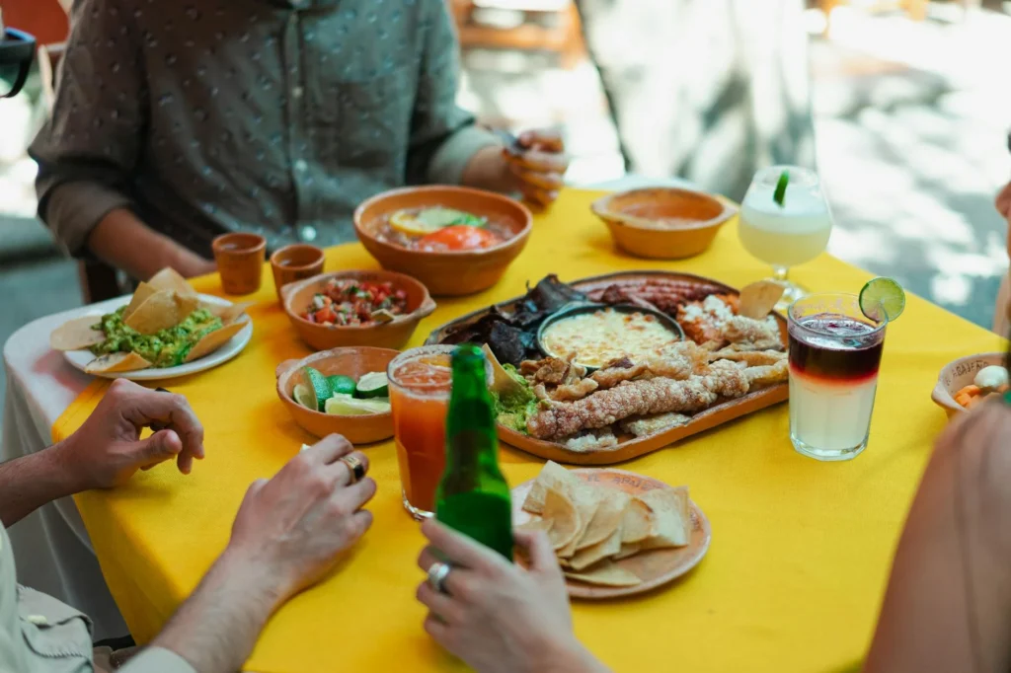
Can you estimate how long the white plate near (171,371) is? 0.7 ft.
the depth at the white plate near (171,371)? 5.5 ft.
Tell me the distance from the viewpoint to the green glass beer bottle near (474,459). 4.0 ft.
